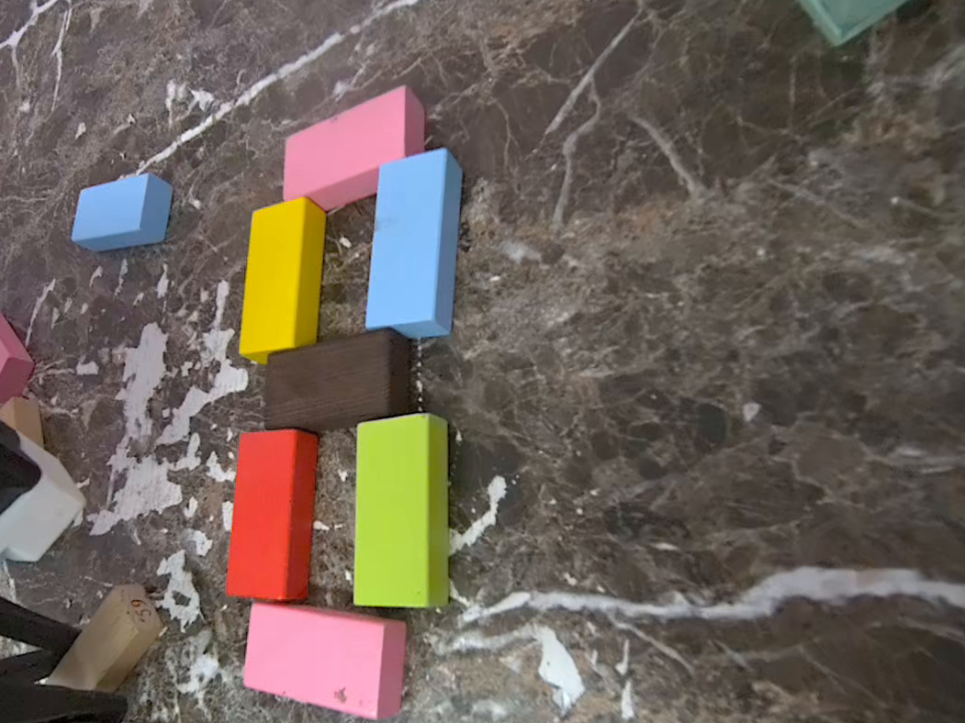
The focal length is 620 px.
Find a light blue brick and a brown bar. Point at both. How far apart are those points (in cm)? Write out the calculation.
Light blue brick: pixel (419, 183), depth ≈ 22.5 cm
Brown bar: pixel (339, 385), depth ≈ 23.0 cm
Gap in the image plane ≈ 7.4 cm
Depth gap = 23.0 - 22.5 = 0.5 cm
Distance = sqrt(gap in the image plane^2 + depth gap^2) = sqrt(7.4^2 + 0.5^2) = 7.4 cm
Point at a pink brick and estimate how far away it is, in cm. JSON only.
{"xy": [320, 657], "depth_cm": 21.5}
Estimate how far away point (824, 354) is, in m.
0.17
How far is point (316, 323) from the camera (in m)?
0.26
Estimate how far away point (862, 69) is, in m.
0.17
